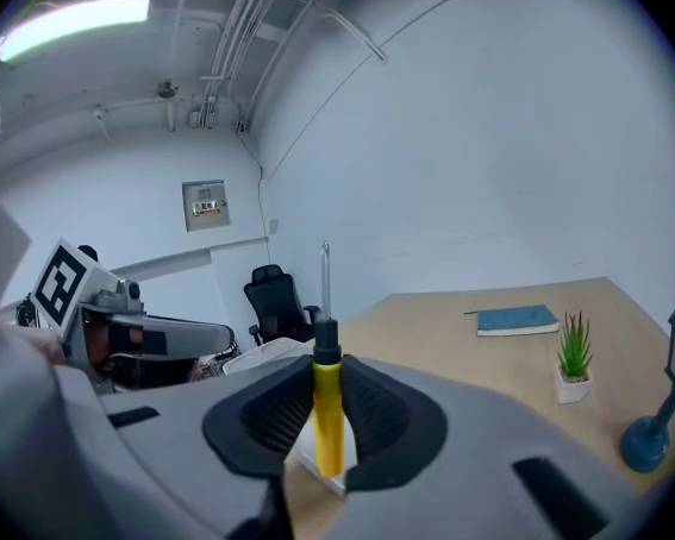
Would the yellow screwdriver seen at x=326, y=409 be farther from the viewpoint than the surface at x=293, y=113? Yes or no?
No.
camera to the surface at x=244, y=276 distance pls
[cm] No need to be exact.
Approximately 178 centimetres.
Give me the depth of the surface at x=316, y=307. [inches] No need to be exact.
Approximately 66 inches.
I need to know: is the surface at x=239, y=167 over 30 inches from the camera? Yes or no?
Yes.
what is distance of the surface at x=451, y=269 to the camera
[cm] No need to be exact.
Approximately 74 centimetres.
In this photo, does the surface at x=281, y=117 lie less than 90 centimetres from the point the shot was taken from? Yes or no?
No.
